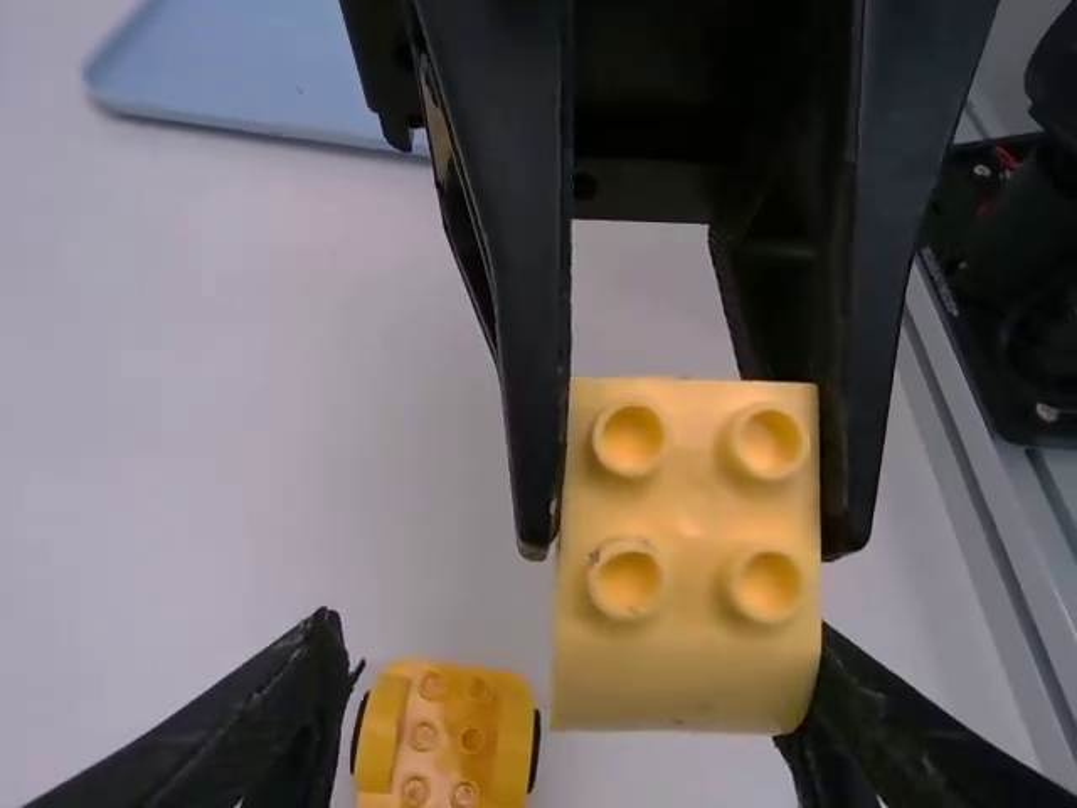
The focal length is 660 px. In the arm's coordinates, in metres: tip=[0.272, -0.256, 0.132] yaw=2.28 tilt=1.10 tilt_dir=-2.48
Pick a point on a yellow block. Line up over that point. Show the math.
Yellow block: at (689, 556)
Going straight down, the gripper lands at: (556, 648)
Error right in the image ≈ 0.013 m
Error up in the image ≈ 0.003 m
Image right, in the arm's axes = (cos(yaw), sin(yaw)) = (cos(2.28), sin(2.28)) = (-0.651, 0.759)
Image up, in the arm's axes = (-sin(yaw), cos(yaw)) = (-0.759, -0.651)
Move = error right · image right + error up · image up = 0.013 · (-0.651, 0.759) + 0.003 · (-0.759, -0.651) = (-0.011, 0.008) m
Target = tip + move = (0.272, -0.256) + (-0.011, 0.008) = (0.261, -0.248) m
Length of the move = √((-0.011)² + 0.008²) = 0.014 m
Lined up before the move (within 0.02 m)? 0.014 < 0.02, so yes
